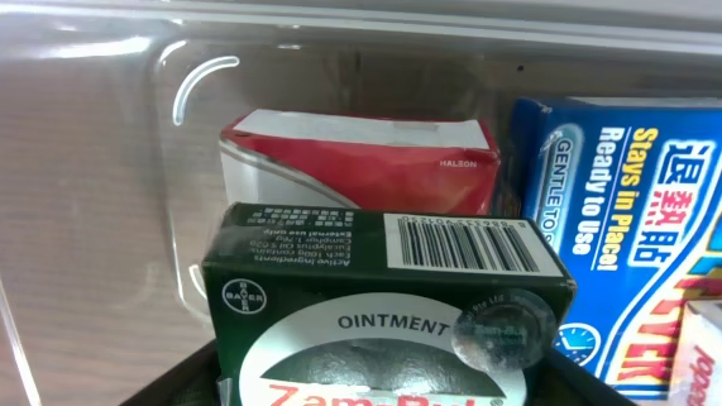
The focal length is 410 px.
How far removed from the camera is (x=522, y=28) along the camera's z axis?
0.124 m

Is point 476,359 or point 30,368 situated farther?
point 30,368

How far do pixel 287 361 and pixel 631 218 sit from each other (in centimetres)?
9.9

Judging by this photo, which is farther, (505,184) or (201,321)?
(201,321)

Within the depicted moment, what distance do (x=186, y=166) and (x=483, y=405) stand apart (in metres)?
0.120

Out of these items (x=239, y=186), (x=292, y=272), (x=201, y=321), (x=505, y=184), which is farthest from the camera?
(x=201, y=321)

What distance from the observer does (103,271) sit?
16.2 centimetres

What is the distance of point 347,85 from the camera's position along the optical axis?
13.3cm

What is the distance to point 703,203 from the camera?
0.109 metres

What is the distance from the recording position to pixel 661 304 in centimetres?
12.2

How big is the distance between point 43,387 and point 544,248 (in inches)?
8.82

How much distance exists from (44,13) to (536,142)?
15.3cm

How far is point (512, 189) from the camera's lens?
122 mm

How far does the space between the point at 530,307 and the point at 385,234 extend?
28 mm

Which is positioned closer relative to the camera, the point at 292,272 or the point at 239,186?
the point at 292,272

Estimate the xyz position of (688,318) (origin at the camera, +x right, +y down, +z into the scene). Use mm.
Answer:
(97, 34, 118)

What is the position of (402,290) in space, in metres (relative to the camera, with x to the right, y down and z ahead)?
(0.007, 0.014, 0.067)

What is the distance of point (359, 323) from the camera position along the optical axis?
70 mm

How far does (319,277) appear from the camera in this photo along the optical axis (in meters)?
0.066

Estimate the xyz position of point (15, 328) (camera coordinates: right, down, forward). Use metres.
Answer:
(-0.147, 0.054, 0.174)

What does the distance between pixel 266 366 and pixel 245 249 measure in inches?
0.89

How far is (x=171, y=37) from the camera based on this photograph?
130 mm

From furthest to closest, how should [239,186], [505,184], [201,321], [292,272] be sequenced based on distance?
[201,321], [505,184], [239,186], [292,272]
